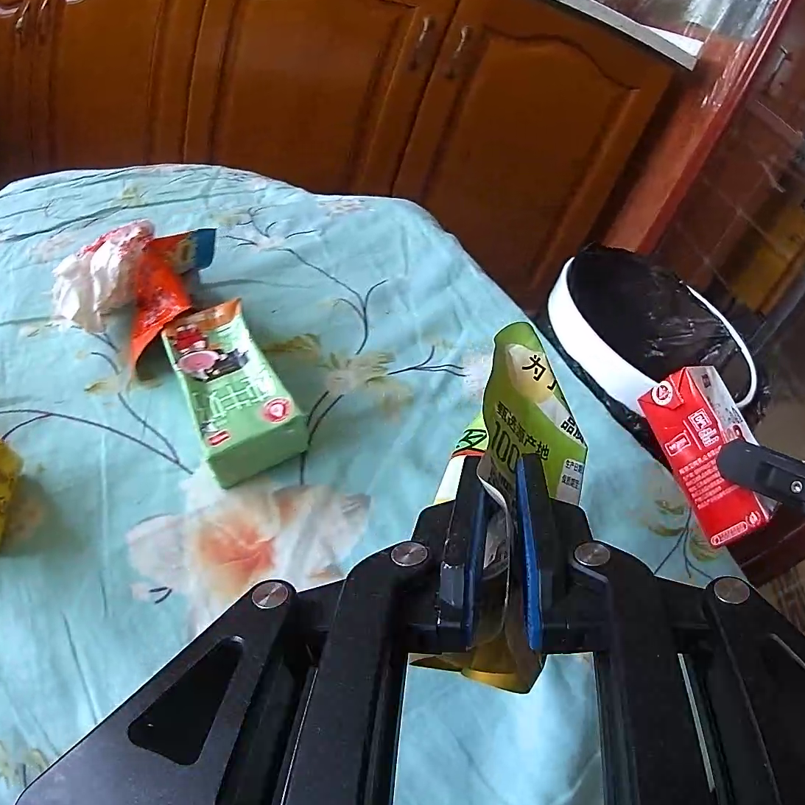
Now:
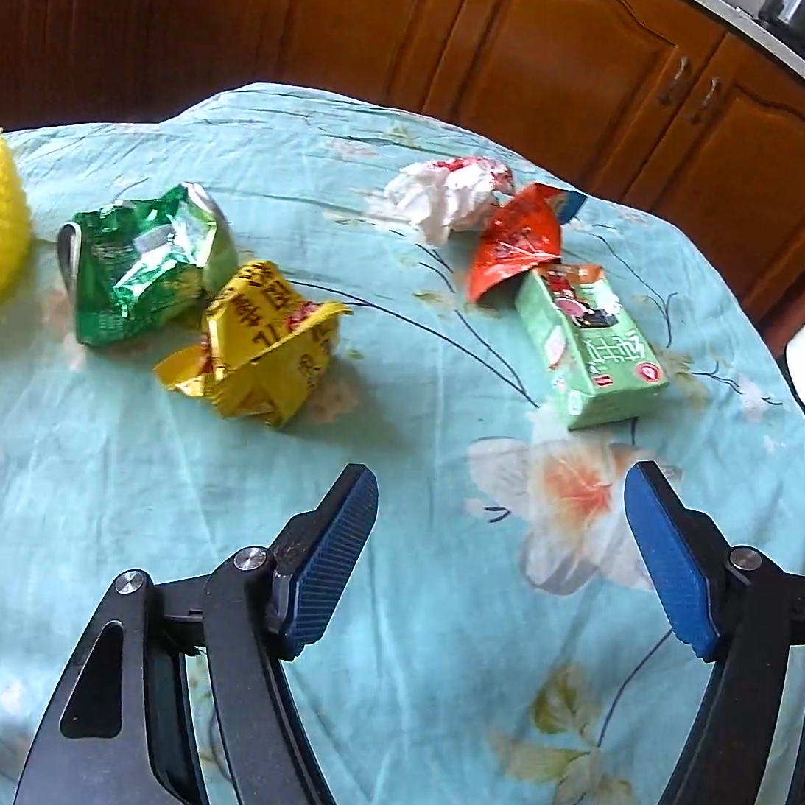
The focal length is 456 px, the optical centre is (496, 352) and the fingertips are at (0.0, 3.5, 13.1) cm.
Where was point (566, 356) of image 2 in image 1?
[196, 416]
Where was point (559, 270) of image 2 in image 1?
[190, 322]
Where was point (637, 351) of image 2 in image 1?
[266, 389]
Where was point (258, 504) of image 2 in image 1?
[1, 619]
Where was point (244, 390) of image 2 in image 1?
out of view
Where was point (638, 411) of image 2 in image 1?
[294, 449]
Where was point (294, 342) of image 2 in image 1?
out of view
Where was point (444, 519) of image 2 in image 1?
[117, 607]
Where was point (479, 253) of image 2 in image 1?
[136, 324]
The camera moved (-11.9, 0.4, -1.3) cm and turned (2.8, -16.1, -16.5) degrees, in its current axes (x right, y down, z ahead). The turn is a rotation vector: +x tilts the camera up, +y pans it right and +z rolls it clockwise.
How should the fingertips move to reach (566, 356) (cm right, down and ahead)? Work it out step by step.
Match in image 1: (196, 416)
Lens distortion: too large to triangulate
Depth by eye ≈ 21.4 cm
Right of the camera = (x - centre x) * depth / focal length = (566 - 496) * 21.4 / 456 = 3.3 cm
Down from the camera = (y - centre y) * depth / focal length = (356 - 352) * 21.4 / 456 = 0.2 cm
From the fingertips = (right, down, depth) - fingertips = (3.3, 0.2, 21.4) - (0.0, 3.5, 13.1) = (3.3, -3.3, 8.3) cm
Is that point where the fingertips would close? no
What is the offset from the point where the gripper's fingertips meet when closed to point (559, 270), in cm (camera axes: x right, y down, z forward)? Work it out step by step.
Match in image 1: (190, 322)
Lens distortion: too large to triangulate
Depth by eye ≈ 23.7 cm
Right of the camera = (x - centre x) * depth / focal length = (559 - 496) * 23.7 / 456 = 3.3 cm
Down from the camera = (y - centre y) * depth / focal length = (270 - 352) * 23.7 / 456 = -4.3 cm
From the fingertips = (right, down, depth) - fingertips = (3.3, -4.3, 23.7) - (0.0, 3.5, 13.1) = (3.3, -7.8, 10.6) cm
Is that point where the fingertips would close? no
